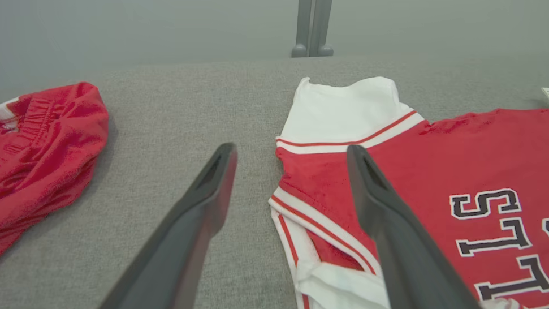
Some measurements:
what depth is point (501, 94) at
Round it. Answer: Roughly 35 centimeters from the viewpoint.
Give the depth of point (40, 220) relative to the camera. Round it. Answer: Roughly 22 centimeters from the viewpoint.
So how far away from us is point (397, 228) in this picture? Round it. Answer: Roughly 7 centimeters from the viewpoint.
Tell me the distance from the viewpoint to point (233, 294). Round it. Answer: That's 19 centimeters.
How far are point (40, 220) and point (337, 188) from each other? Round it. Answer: It's about 24 centimeters.
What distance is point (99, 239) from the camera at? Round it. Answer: Depth: 21 centimeters.
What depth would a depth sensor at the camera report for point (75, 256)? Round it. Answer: It's roughly 20 centimeters from the lens.
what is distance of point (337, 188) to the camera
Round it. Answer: Looks like 23 centimeters.
